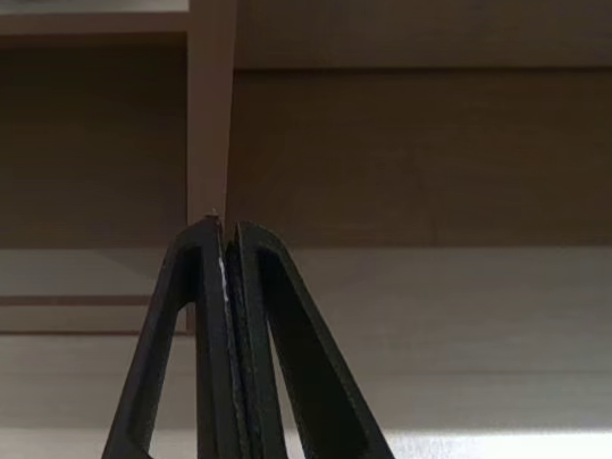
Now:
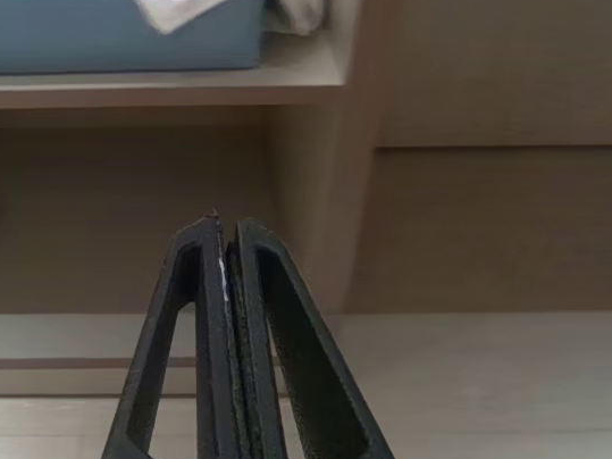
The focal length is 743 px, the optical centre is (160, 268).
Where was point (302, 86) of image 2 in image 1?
[147, 13]
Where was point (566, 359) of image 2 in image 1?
[472, 297]
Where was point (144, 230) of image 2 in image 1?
[44, 159]
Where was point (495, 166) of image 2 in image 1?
[429, 89]
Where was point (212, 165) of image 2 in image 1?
[124, 88]
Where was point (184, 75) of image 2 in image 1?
[19, 0]
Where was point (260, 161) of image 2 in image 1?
[174, 85]
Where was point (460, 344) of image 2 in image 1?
[365, 281]
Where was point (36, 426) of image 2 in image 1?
out of view
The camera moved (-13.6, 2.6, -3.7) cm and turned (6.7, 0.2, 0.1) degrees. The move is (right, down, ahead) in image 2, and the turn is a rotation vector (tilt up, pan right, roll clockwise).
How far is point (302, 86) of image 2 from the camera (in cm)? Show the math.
Match in image 1: (147, 13)
Lens distortion: small
With the camera's turn undone = (147, 13) rotated by (-6.7, -0.2, -0.1) degrees = (145, 107)
Shift in x = 145 - 302 = -157 px
Pixels from centre = 145 - 160 = -15 px
Depth = (focal length * move right - pixels from centre * move ahead) / shift = (743 * (-13.6) - (-15) * (-3.7)) / (-157) = (-10104.8 - 55.5) / (-157) = -10160.3 / (-157) = 64.7 cm
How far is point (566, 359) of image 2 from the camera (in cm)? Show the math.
Match in image 1: (472, 297)
Lens distortion: small
With the camera's turn undone = (472, 297) rotated by (-6.7, -0.2, -0.1) degrees = (473, 384)
Shift in x = 473 - 566 = -93 px
Pixels from centre = 473 - 160 = 313 px
Depth = (focal length * move right - pixels from centre * move ahead) / shift = (743 * (-13.6) - 313 * (-3.7)) / (-93) = (-10104.8 - (-1158.1)) / (-93) = -8946.7 / (-93) = 96.2 cm
